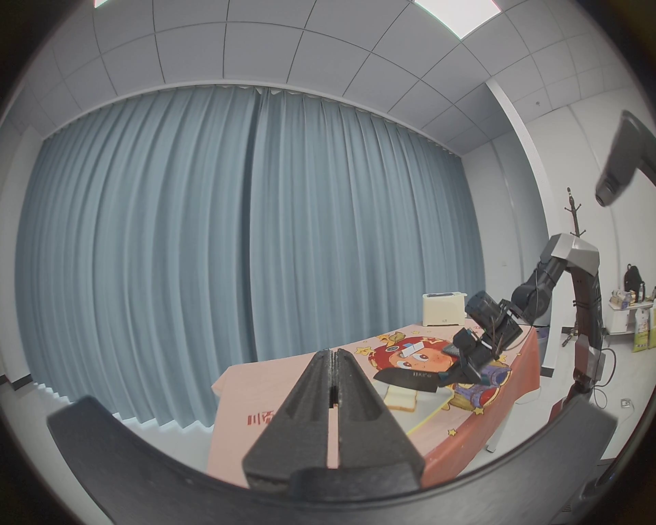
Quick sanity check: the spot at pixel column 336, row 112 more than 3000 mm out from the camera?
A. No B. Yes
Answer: A
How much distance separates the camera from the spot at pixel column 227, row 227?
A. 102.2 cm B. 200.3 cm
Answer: A
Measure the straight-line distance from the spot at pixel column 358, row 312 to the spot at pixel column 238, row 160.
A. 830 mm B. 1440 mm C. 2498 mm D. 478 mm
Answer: B
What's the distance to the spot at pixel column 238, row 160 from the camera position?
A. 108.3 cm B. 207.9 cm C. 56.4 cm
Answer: A
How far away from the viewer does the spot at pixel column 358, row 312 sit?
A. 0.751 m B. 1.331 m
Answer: B
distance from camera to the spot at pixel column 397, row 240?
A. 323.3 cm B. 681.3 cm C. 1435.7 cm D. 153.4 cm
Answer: D
